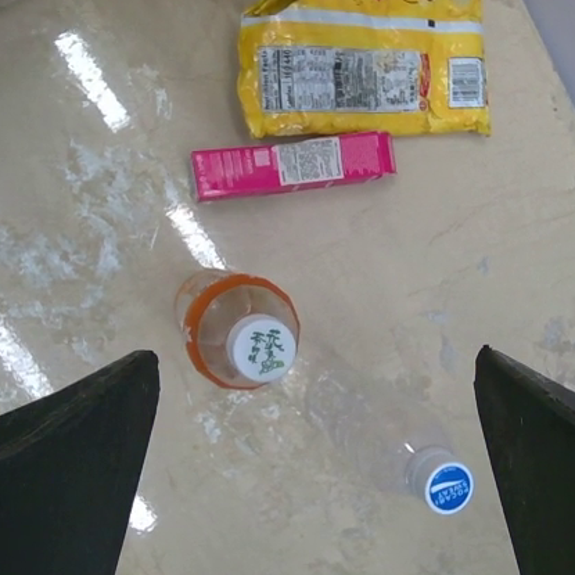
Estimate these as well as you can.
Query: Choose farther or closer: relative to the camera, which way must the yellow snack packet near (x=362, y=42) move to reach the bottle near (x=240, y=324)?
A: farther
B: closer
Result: B
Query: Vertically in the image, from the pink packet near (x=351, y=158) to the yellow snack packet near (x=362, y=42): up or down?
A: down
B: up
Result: B
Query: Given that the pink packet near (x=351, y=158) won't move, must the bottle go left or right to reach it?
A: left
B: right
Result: B
